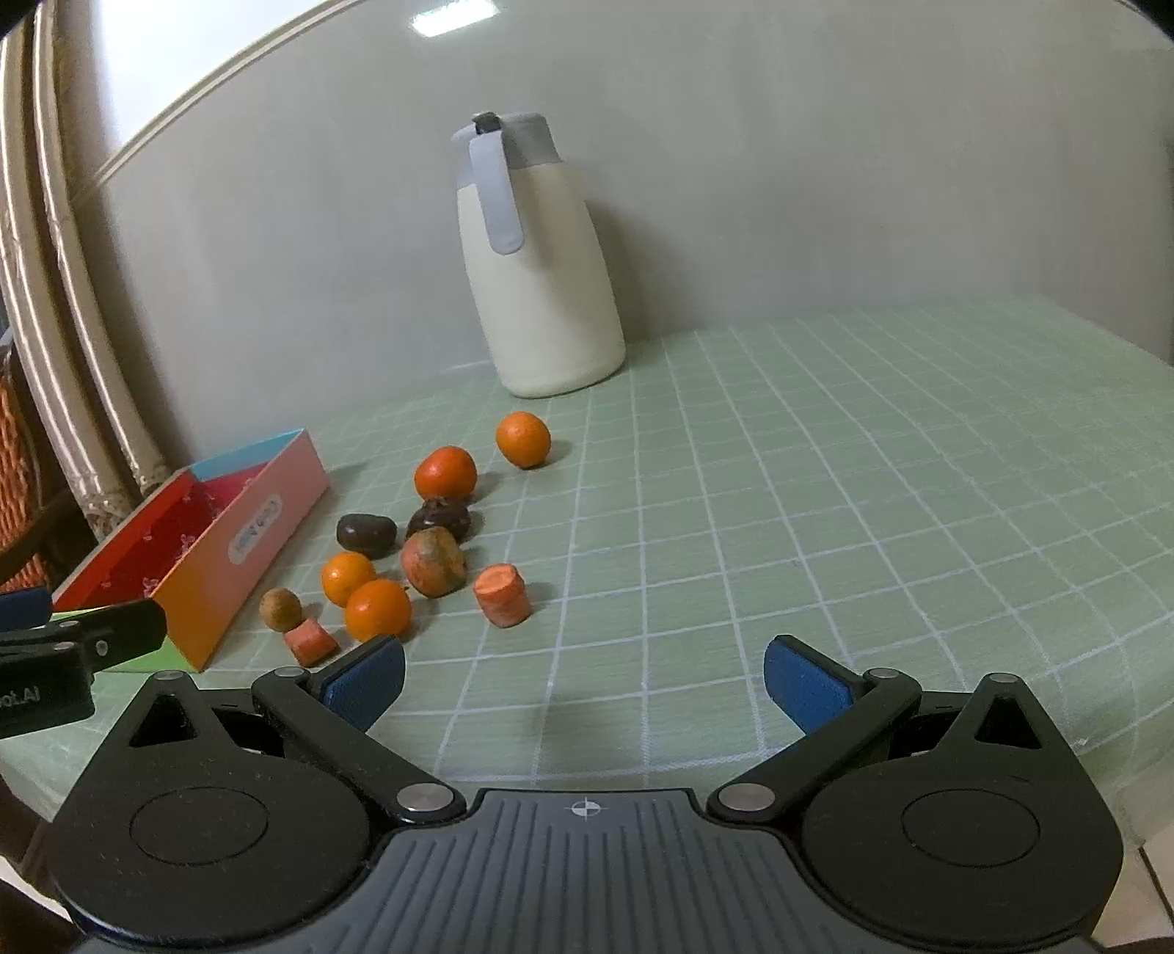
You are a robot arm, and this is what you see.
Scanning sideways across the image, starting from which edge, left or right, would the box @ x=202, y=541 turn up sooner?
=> Left
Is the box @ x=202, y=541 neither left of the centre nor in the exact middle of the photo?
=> No
